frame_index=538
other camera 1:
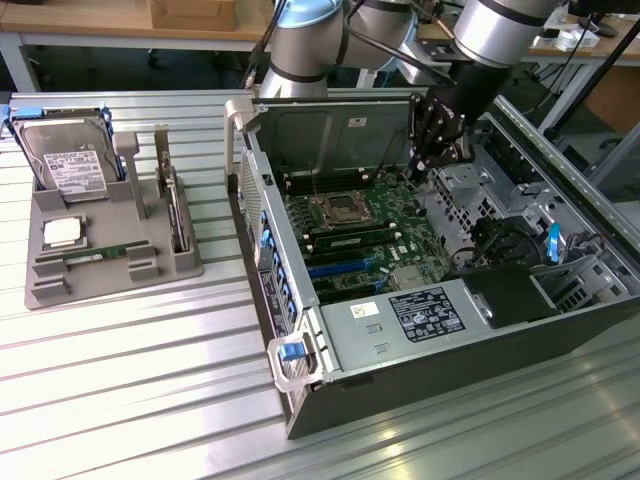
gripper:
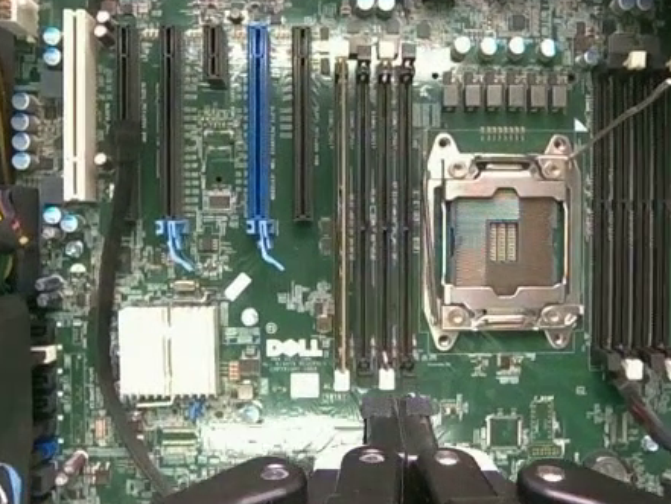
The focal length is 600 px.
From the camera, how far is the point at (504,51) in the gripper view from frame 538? 0.284 metres
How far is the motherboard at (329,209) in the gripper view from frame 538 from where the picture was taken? 0.288 metres
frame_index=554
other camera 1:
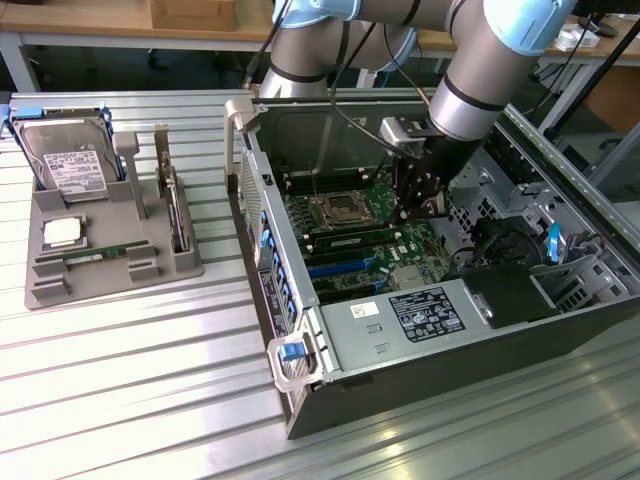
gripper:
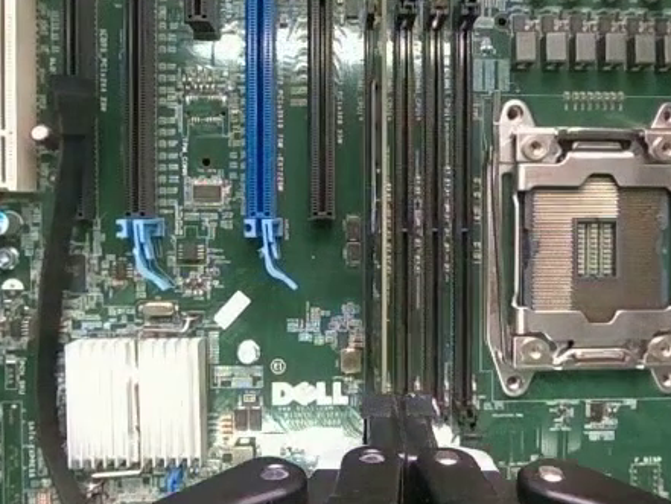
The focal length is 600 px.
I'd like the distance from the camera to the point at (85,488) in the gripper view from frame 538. 0.295 metres
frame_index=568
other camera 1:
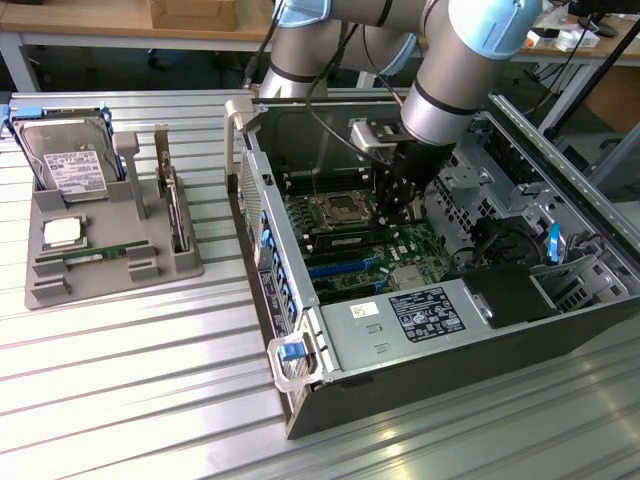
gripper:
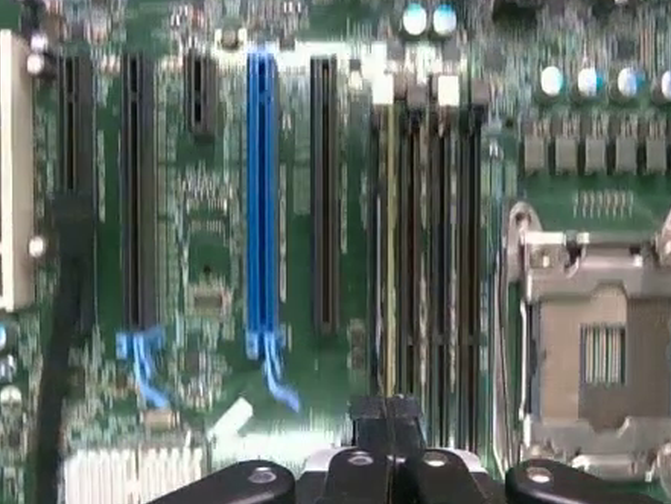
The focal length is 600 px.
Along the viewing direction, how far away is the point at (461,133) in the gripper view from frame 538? 0.286 metres
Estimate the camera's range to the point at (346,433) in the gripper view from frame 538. 0.293 metres
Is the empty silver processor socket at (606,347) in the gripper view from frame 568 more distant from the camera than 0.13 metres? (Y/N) Y
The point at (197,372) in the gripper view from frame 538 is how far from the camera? 0.284 metres
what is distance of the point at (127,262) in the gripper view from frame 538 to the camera 0.289 metres
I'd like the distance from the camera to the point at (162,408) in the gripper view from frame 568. 0.209 metres
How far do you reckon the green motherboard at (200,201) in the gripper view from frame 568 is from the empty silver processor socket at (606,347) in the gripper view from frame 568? 0.148 metres
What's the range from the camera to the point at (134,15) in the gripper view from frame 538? 0.284 metres
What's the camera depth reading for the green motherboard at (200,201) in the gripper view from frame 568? 0.205 metres
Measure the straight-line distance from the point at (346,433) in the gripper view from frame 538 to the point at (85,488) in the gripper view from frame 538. 0.128 metres
